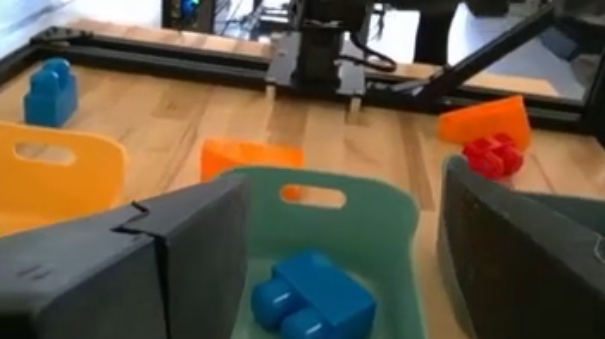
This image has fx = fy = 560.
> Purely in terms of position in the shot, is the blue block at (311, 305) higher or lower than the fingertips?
lower
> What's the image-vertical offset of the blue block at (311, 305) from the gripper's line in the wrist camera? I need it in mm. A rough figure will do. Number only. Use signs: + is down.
+189
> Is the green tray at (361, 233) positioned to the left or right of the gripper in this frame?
right
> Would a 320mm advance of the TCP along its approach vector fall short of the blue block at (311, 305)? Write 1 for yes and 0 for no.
0
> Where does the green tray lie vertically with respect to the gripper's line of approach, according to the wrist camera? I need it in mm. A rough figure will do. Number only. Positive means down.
+179
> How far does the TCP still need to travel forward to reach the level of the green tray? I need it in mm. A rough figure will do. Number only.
256
